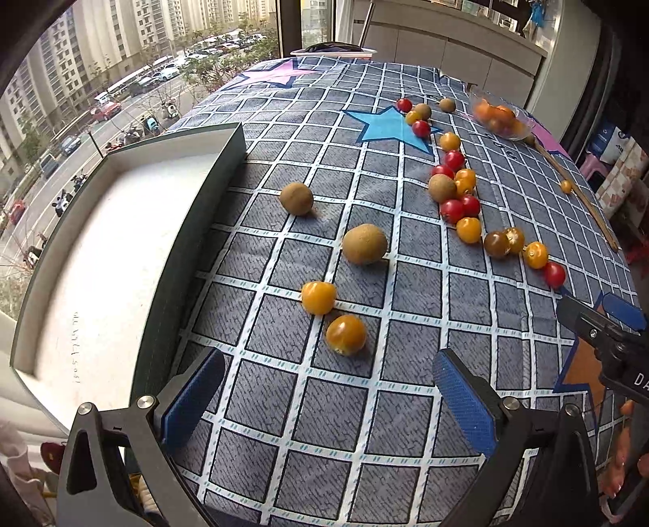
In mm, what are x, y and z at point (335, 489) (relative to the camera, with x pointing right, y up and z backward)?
(4, -110, -95)

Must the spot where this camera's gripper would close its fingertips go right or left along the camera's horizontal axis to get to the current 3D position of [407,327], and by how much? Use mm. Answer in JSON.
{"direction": "right", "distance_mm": 48}

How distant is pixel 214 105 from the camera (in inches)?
12.04

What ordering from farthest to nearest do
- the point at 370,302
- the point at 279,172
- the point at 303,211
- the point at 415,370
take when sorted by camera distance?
the point at 279,172 > the point at 303,211 > the point at 370,302 > the point at 415,370

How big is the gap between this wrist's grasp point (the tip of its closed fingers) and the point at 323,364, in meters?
0.013

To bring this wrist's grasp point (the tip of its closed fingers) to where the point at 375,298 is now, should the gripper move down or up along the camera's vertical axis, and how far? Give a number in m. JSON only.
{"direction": "up", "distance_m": 0.022}

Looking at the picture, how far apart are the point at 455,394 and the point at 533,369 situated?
10.3 cm

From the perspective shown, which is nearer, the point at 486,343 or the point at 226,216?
the point at 486,343

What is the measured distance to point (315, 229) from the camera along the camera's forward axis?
17.4 centimetres

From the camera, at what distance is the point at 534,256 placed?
153 millimetres

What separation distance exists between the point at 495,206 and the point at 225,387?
265 millimetres

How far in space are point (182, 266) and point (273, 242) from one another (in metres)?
0.064

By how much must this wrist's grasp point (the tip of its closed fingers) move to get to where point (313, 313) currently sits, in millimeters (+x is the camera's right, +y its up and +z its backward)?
(-7, 14, -7)

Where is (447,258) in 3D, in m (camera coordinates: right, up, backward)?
(0.086, 0.014, -0.165)

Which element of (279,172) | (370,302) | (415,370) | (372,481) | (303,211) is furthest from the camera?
(279,172)

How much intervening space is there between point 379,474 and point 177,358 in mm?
134

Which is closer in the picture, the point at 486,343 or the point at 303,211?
the point at 486,343

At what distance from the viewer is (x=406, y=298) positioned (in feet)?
0.491

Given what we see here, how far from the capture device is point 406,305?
0.148 metres

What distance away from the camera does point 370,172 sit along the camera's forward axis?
208 millimetres

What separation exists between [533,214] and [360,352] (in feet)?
0.785

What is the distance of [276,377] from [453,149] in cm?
27.7

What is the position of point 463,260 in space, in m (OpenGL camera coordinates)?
(0.101, 0.012, -0.164)

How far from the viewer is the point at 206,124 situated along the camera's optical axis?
0.272 m

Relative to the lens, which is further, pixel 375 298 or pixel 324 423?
pixel 375 298

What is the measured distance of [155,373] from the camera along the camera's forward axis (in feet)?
0.345

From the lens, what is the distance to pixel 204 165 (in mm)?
214
